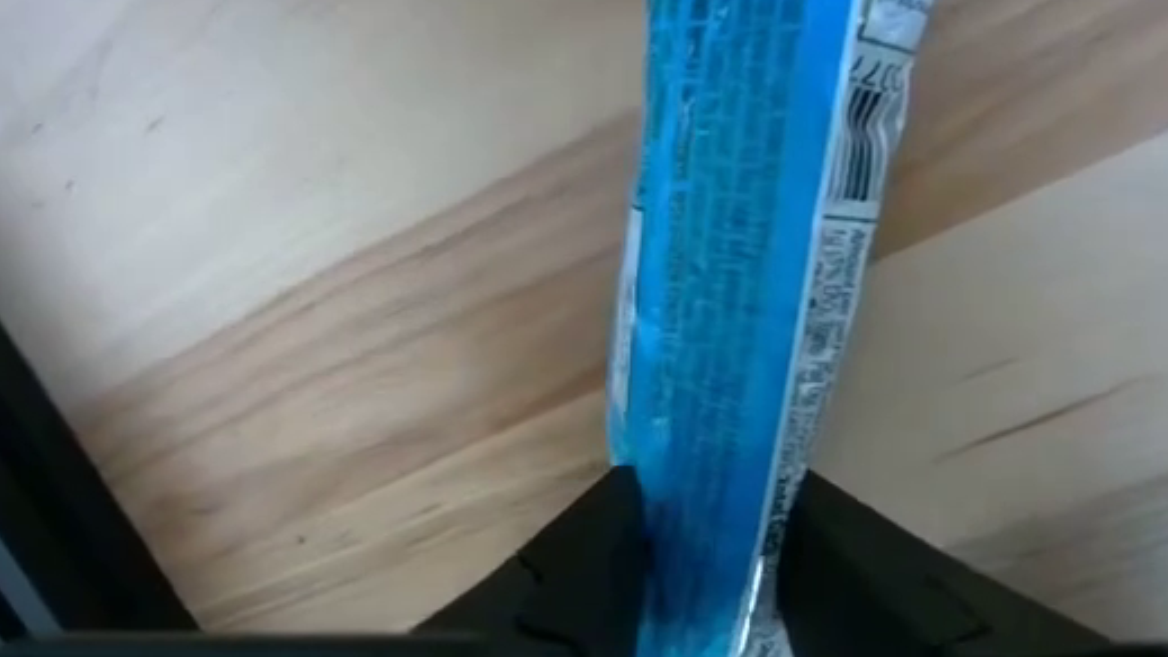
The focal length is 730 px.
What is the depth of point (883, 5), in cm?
7.3
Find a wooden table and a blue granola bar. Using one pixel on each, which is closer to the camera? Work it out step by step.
Wooden table: pixel (237, 230), depth: about 11.7 cm
Blue granola bar: pixel (743, 300), depth: about 8.3 cm
Depths: 8.3 < 11.7
Closer: blue granola bar
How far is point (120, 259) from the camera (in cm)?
12.2
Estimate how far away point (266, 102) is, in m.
0.11
